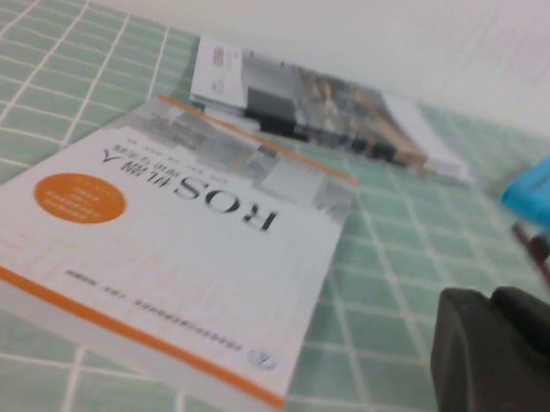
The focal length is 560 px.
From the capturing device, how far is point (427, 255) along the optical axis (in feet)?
1.425

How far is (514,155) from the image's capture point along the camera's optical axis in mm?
704

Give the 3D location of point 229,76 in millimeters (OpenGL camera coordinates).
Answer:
(-46, 131, -573)

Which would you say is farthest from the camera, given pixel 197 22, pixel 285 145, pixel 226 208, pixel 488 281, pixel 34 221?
pixel 197 22

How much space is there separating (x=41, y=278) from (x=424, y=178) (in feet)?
1.276

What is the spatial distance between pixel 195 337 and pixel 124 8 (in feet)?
1.743

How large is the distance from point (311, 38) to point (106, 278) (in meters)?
0.520

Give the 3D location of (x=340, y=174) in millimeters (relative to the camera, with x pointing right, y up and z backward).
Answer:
(54, 26, -468)

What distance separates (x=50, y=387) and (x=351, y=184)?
0.283 meters

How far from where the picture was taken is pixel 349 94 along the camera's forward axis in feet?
2.144

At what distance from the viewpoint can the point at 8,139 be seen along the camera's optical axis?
38.3cm

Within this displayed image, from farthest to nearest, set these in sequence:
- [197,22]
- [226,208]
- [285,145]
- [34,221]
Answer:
[197,22] → [285,145] → [226,208] → [34,221]

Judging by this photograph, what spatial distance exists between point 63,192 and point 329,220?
17.9 centimetres

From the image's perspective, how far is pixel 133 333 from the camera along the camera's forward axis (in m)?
0.263

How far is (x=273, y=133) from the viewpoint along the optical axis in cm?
52.2

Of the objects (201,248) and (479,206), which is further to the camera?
(479,206)

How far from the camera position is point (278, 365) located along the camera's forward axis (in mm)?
274

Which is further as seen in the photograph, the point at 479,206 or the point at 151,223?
the point at 479,206

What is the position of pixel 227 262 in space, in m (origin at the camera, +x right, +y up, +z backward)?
(-0.027, -0.033, -0.327)

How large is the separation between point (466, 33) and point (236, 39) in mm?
292

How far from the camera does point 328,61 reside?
73.8 centimetres

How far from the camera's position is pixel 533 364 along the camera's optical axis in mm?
82

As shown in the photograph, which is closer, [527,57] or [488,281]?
[488,281]
